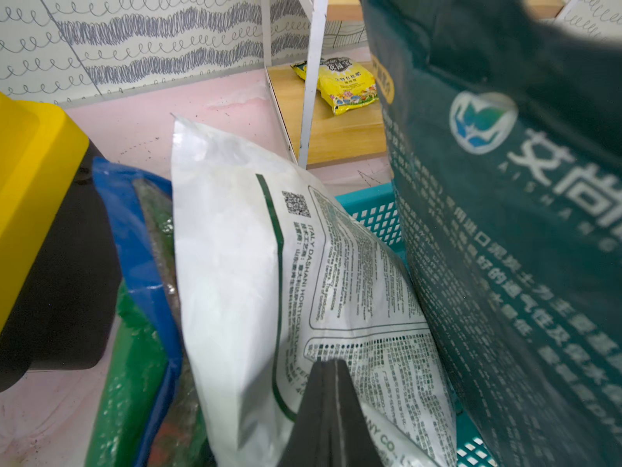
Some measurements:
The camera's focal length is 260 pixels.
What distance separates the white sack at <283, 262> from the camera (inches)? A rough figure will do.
4

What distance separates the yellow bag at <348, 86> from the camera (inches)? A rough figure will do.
15

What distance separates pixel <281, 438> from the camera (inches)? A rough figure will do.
4

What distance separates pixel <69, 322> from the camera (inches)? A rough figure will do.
8

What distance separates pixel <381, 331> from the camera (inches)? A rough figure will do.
6

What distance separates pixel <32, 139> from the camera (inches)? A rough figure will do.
7

